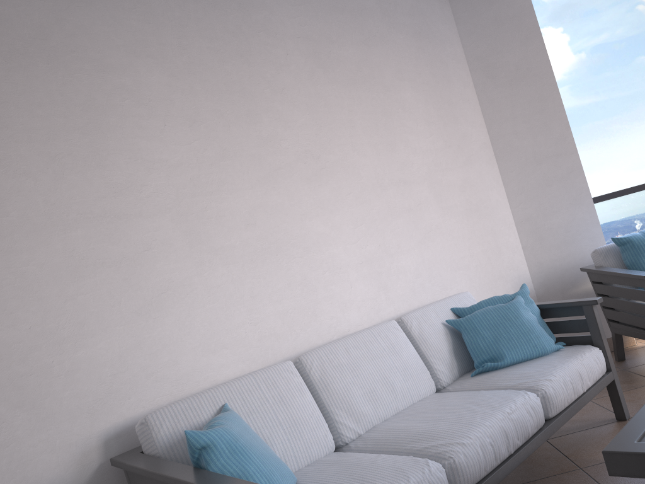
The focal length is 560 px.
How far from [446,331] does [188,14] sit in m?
1.94

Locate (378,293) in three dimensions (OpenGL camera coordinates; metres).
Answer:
(0.30, -0.27, -2.94)

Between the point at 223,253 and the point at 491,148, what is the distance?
2.51 m

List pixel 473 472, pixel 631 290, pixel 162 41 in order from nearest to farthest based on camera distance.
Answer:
pixel 473 472 < pixel 162 41 < pixel 631 290

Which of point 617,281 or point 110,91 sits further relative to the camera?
point 617,281

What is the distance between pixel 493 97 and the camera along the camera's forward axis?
4.13 m

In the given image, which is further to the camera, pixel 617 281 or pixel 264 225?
pixel 617 281

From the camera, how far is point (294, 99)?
2.85 m

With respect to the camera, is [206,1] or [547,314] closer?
[206,1]

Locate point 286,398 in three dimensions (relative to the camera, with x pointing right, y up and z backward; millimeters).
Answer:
(-134, -588, -2097)

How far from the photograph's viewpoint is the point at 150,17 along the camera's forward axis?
239 cm

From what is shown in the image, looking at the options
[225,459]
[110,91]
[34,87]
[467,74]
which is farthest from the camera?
[467,74]

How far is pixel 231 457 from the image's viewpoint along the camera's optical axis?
1.58 metres

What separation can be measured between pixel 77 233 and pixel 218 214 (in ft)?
1.96

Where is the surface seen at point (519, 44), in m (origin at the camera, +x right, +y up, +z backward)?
(1.46, 1.47, -4.15)

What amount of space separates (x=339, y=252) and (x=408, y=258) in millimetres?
535

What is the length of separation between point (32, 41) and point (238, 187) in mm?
953

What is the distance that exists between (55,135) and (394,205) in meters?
1.82

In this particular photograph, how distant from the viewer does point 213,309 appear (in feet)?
7.44

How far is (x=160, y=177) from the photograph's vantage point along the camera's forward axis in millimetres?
2245

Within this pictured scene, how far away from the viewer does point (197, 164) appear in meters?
2.38

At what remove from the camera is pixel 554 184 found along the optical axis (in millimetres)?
4073

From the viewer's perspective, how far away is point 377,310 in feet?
9.52
